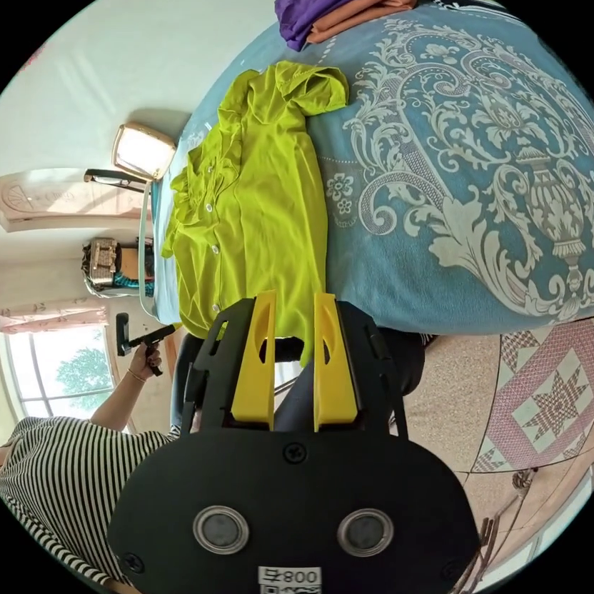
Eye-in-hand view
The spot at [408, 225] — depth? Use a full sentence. The spot at [408, 225] lies at roughly 8.1 inches from the camera.
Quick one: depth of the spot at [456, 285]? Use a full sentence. The scene depth at the spot at [456, 285] is 6.8 inches.
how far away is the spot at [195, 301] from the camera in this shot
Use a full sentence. Along the camera's viewing axis, the spot at [195, 301] is 23.8 inches out.
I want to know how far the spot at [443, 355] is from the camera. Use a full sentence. The distance from the camera to the spot at [443, 355] is 27.8 inches.
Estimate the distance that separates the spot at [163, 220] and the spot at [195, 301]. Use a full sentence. Taking depth into account, the spot at [163, 220] and the spot at [195, 301] are 33.6 inches apart.
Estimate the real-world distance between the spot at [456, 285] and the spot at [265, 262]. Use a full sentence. The spot at [265, 262] lies at a distance from the spot at [456, 285] of about 12.3 inches.
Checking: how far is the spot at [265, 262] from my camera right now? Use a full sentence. Seen from the camera, the spot at [265, 262] lies at a depth of 14.9 inches.
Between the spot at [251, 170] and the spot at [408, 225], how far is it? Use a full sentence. The spot at [408, 225] and the spot at [251, 170] sit about 14.5 inches from each other.
